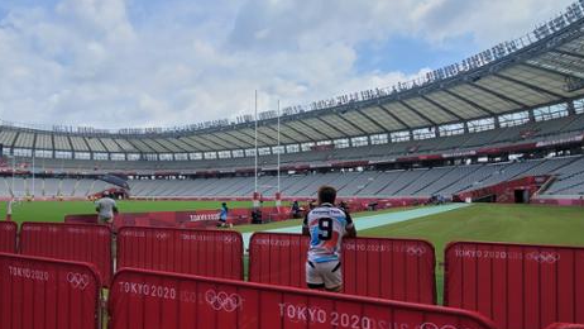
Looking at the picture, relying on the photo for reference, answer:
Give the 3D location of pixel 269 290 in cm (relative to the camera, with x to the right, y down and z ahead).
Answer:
(-17, 94, 314)

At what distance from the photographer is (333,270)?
16.8 feet

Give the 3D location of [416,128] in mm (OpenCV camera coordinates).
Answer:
(19790, -5677, 70928)

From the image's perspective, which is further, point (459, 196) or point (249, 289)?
point (459, 196)

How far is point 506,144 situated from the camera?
56.1 metres

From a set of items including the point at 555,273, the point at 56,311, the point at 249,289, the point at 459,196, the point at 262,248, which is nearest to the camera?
the point at 249,289

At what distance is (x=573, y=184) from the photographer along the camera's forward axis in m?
42.9

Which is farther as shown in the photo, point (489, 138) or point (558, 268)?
point (489, 138)

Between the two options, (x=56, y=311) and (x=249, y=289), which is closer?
(x=249, y=289)

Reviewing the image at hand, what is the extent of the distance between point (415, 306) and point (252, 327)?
3.98 ft

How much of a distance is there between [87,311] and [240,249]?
15.0 feet

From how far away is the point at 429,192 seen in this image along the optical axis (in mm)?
59677

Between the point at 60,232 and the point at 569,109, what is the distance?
6007 centimetres

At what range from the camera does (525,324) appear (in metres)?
5.90

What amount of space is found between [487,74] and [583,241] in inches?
1302

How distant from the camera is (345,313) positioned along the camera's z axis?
9.65ft

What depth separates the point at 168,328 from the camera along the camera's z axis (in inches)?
134

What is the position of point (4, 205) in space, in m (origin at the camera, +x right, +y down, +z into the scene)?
(-33.79, 4.80, 47.39)

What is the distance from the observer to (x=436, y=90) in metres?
51.7

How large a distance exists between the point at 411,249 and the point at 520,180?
4870cm

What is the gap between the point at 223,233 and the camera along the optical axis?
8.39 m

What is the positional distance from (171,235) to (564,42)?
38.5 meters

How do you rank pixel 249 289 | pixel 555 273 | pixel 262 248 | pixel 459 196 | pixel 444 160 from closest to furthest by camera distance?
pixel 249 289, pixel 555 273, pixel 262 248, pixel 459 196, pixel 444 160
